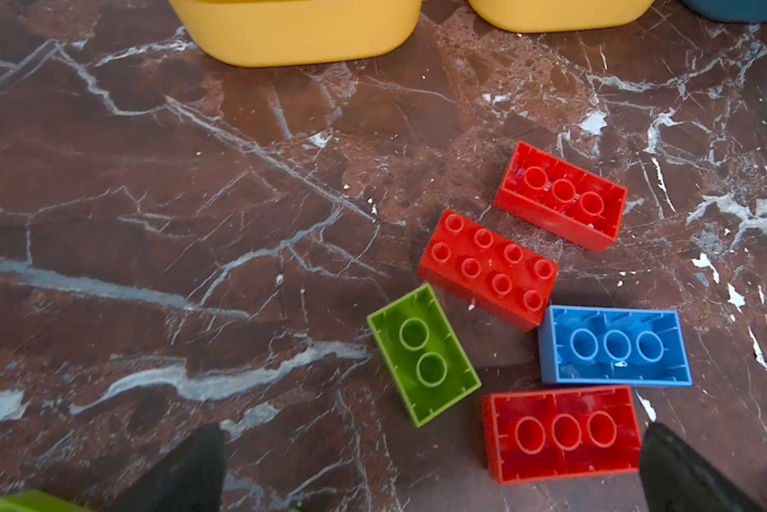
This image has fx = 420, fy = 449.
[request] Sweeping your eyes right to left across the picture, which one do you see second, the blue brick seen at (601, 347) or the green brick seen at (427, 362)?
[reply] the green brick
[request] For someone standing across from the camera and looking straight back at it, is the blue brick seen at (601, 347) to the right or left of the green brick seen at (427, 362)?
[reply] left
